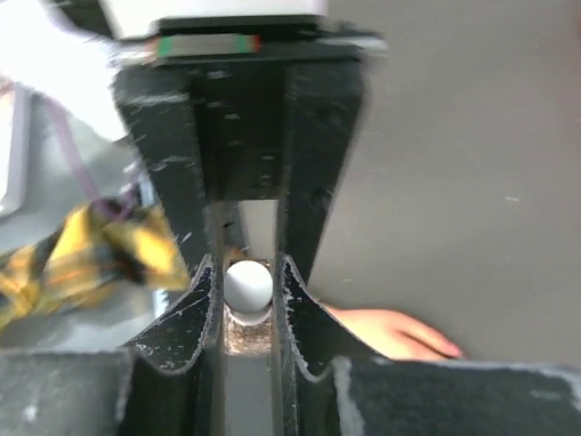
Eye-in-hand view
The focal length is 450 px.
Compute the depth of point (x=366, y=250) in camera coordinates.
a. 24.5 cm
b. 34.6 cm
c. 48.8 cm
c
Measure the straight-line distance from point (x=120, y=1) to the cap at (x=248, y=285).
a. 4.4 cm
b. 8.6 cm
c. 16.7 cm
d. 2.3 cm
b
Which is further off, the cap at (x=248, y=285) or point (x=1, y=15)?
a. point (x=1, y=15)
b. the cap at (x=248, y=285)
a
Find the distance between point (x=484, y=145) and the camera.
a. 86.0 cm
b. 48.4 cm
b
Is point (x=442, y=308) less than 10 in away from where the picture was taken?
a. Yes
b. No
b
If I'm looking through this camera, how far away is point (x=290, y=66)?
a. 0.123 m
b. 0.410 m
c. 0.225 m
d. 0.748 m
a
